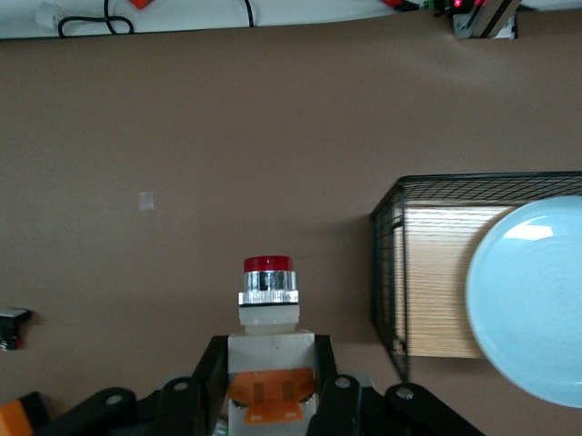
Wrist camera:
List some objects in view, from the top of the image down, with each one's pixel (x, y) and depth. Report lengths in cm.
1. black wire basket: [440, 203], 34.4 cm
2. light blue plate: [524, 282], 32.4 cm

